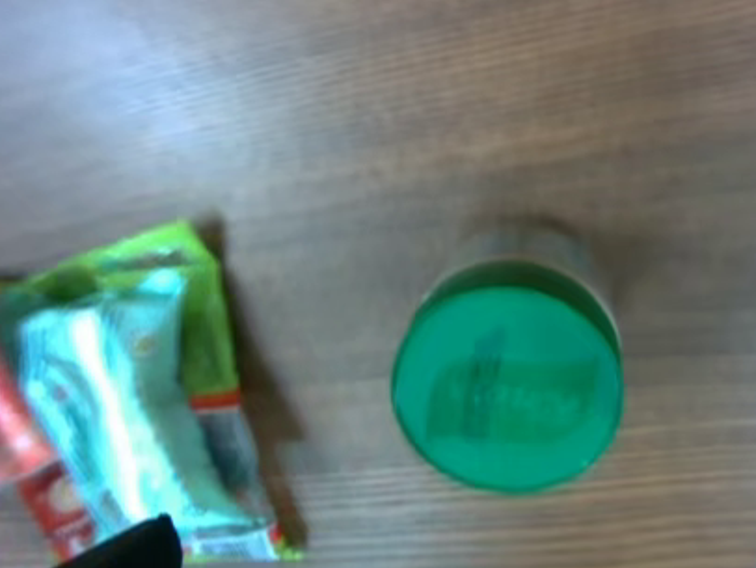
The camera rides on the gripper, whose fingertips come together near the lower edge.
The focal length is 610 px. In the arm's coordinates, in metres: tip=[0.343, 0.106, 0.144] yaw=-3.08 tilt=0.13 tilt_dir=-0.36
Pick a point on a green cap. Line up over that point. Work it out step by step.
Green cap: pixel (505, 375)
Spot straight below the gripper: (503, 363)
Offset right in the image ≈ 0.001 m
Offset up in the image ≈ -0.004 m
Image right, in the arm's axes = (cos(yaw), sin(yaw)) = (cos(-3.08), sin(-3.08)) = (-0.998, -0.062)
Image up, in the arm's axes = (-sin(yaw), cos(yaw)) = (0.062, -0.998)
Move = offset right × image right + offset up × image up = 0.001 × (-0.998, -0.062) + (-0.004) × (0.062, -0.998) = (-0.001, 0.004) m
Goal = tip + move = (0.343, 0.106) + (-0.001, 0.004) = (0.342, 0.110) m
Distance to move = √((-0.001)² + 0.004²) = 0.004 m
Lined up before moving (within 0.02 m)? 0.004 < 0.02, so yes
